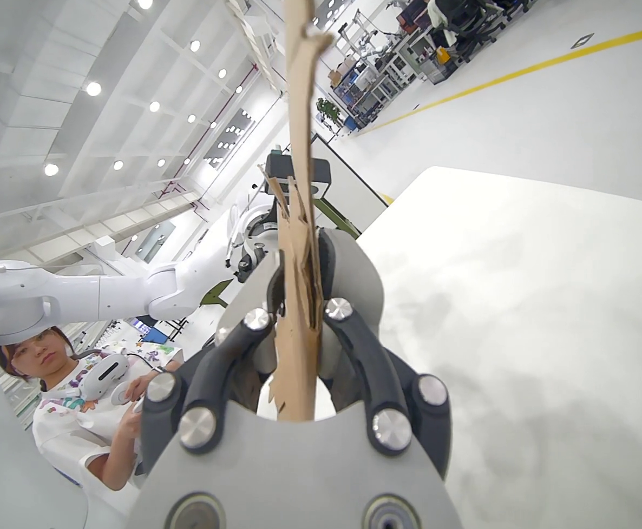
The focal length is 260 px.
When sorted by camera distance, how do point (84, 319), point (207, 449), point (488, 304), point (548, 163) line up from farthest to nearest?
point (548, 163) > point (84, 319) > point (488, 304) > point (207, 449)

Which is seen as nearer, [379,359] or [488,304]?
[379,359]

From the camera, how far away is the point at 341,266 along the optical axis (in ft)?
0.31

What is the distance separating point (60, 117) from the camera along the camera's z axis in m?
3.50

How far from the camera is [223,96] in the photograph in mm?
5717

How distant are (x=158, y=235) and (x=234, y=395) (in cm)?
666.2

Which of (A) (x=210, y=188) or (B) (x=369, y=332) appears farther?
(A) (x=210, y=188)

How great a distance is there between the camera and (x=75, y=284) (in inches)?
17.84

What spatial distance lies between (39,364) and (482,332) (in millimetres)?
1117

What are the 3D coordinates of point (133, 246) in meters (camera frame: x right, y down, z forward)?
(-4.190, -0.400, 5.515)

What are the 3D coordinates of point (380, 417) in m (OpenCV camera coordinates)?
(0.014, 0.035, 0.060)

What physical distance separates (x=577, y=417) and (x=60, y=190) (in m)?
6.32

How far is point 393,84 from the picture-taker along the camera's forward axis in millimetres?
4015

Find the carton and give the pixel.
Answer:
[300,111]

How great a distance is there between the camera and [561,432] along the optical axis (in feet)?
0.56

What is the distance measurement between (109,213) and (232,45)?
4.44 meters

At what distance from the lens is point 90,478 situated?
591 millimetres

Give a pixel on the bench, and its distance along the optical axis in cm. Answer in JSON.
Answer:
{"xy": [511, 298], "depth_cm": 25.6}

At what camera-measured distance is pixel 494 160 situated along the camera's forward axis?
140.8 centimetres
